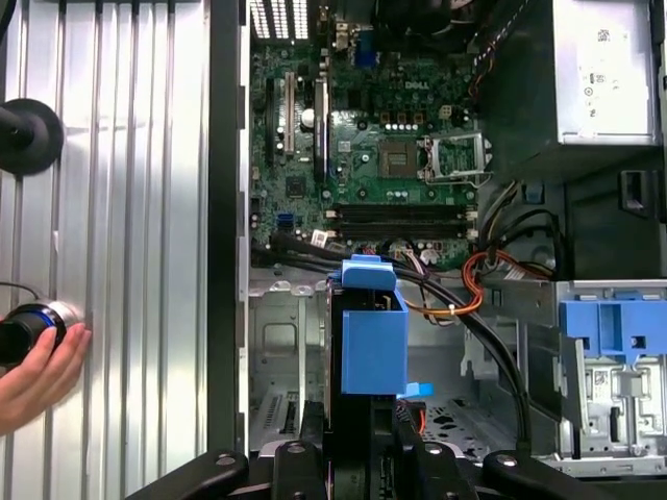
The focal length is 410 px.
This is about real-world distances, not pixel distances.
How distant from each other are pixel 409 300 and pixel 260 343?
16.9 centimetres

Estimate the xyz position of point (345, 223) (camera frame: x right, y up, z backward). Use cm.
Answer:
(1.2, 3.3, -43.4)

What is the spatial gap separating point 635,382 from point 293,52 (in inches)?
17.12

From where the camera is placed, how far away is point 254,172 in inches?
17.10

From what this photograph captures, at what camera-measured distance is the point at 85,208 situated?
0.45 m

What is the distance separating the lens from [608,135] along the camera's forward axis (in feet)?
1.02

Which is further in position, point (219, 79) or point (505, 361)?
point (505, 361)

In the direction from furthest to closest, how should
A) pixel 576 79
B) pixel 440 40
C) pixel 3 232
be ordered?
pixel 3 232
pixel 440 40
pixel 576 79

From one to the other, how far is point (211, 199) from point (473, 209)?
28.0cm

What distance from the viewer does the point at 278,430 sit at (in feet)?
1.08

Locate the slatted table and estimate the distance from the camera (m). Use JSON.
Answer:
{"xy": [126, 208], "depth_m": 0.447}

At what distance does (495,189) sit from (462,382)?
0.22 meters

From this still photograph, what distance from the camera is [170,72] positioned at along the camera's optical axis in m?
0.46

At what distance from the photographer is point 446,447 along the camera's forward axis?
0.11m

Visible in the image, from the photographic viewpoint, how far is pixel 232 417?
0.897 ft

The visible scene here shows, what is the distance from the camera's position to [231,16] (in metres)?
0.29

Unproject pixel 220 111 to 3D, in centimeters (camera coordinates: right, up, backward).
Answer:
(-7.8, 9.9, -28.3)

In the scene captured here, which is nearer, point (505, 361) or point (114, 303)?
point (505, 361)
